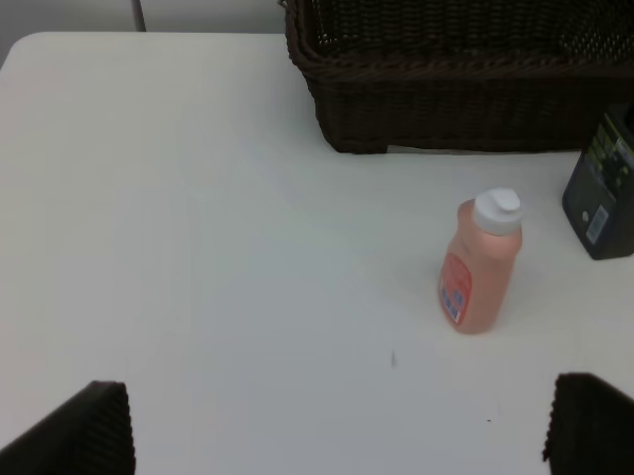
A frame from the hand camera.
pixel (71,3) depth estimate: 27.1 inches
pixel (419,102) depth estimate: 20.0 inches
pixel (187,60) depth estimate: 25.3 inches
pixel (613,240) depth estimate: 18.4 inches
